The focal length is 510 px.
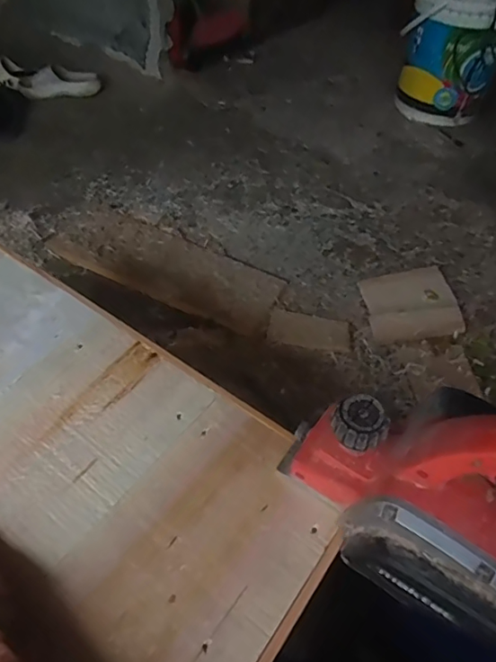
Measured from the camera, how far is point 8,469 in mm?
429

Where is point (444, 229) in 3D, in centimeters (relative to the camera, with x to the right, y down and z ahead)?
(46.7, -24.1, 121.0)

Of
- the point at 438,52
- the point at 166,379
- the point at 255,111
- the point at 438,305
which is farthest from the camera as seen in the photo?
the point at 255,111

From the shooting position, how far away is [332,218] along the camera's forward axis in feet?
4.03

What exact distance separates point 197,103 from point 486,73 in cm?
82.9

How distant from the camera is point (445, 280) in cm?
108.0

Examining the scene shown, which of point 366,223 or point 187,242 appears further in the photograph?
point 366,223

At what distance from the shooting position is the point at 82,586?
36.9 centimetres

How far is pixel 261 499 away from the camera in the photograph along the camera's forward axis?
0.42m

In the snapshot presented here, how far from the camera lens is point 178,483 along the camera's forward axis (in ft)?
1.40

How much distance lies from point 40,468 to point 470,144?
1.47 metres

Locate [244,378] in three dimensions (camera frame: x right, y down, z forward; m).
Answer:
(-0.006, 0.085, 0.914)

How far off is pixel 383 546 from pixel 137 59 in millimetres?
1697

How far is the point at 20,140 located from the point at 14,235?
39.7 cm

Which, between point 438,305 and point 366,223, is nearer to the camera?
point 438,305

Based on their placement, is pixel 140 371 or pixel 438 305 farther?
pixel 438 305

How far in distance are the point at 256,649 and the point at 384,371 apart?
0.66 meters

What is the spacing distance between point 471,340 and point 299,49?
1.38m

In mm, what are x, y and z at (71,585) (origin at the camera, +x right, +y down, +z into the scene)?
(-128, 185, 370)

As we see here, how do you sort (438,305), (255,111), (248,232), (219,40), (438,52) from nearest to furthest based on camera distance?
(438,305), (248,232), (438,52), (255,111), (219,40)

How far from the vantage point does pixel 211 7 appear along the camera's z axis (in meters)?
1.70

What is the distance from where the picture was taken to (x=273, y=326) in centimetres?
98.3

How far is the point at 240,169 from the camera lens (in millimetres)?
1343
